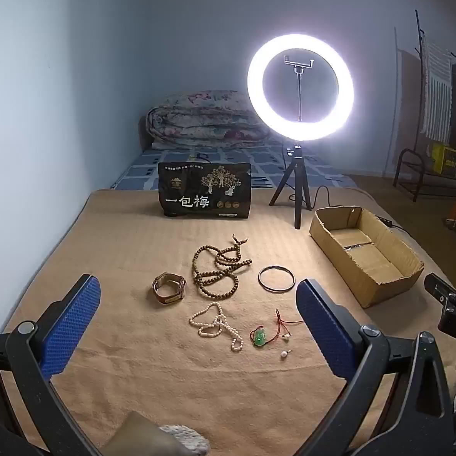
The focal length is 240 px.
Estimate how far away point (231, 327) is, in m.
0.325
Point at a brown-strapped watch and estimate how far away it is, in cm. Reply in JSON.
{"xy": [166, 276], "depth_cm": 40.9}
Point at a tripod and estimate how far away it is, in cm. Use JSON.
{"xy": [298, 168], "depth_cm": 54.8}
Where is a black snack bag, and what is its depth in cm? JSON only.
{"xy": [189, 187], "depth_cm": 59.4}
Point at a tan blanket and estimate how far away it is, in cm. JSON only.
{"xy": [140, 358], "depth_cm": 28.1}
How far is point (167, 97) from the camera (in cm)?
119.3
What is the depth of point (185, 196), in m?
0.601
